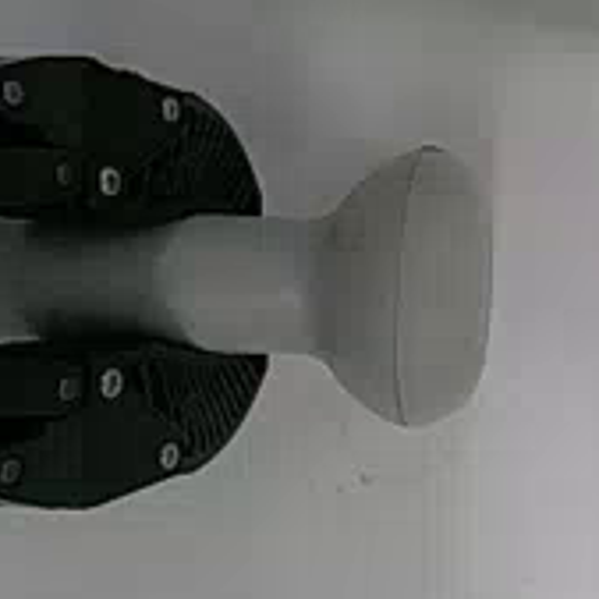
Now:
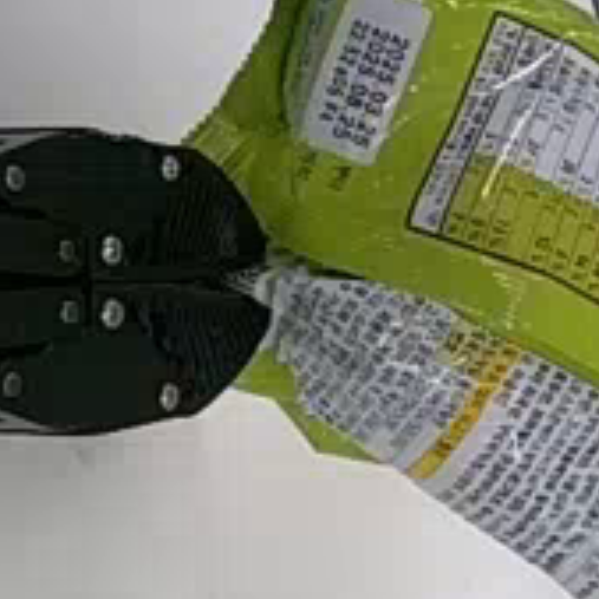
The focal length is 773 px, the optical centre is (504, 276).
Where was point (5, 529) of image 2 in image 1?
[274, 540]
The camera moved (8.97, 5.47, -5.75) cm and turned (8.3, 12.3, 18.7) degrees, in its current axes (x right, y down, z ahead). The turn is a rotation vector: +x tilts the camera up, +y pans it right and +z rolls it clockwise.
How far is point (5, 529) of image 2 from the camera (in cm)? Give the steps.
In image 1: (274, 540)
Lens distortion: too large to triangulate
Estimated depth ≈ 26.7 cm
